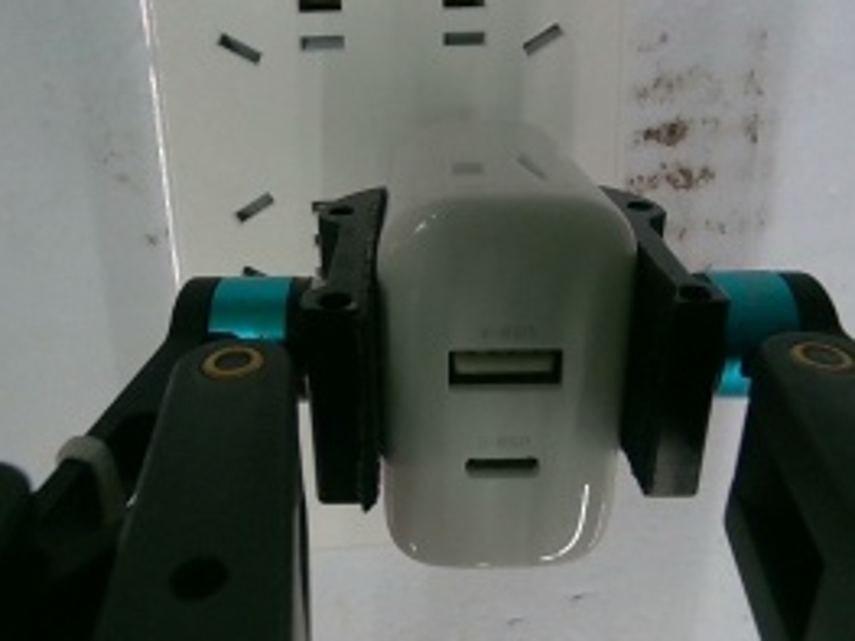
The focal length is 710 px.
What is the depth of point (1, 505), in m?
0.06
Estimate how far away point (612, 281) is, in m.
0.08
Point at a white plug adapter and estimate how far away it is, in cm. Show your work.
Position in the image: (508, 245)
Opposite edges: (385, 344), (625, 344)
Span in pixels = 625 - 385 = 240 px
Real span ≈ 2.9 cm
Depth = focal length × real span / span in pixels = 710 × 2.9 / 240 = 8.6 cm
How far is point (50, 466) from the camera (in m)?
0.17
